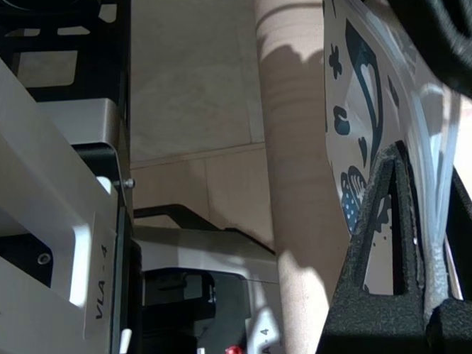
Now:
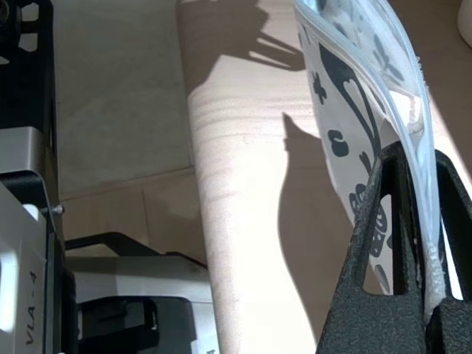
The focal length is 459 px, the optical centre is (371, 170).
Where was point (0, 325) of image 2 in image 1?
[72, 299]
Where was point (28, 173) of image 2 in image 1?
[103, 145]
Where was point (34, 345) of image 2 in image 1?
[103, 320]
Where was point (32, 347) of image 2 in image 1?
[101, 322]
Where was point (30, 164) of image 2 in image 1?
[105, 137]
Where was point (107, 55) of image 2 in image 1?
[177, 29]
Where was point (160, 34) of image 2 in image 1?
[228, 10]
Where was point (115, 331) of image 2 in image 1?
[174, 301]
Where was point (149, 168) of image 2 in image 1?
[212, 142]
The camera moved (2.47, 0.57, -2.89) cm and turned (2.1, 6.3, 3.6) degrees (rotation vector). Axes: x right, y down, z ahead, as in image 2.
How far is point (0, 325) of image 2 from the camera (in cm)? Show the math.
In image 1: (72, 299)
Lens distortion: too large to triangulate
Depth ≈ 31.5 cm
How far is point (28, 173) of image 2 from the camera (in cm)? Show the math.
In image 1: (103, 145)
Lens distortion: small
Corrected for the turn = (103, 145) rotated by (-2.1, -6.3, -3.6) degrees = (30, 180)
Shift in y = 180 - 173 = 7 px, too small to triangulate
Depth ≈ 41.3 cm
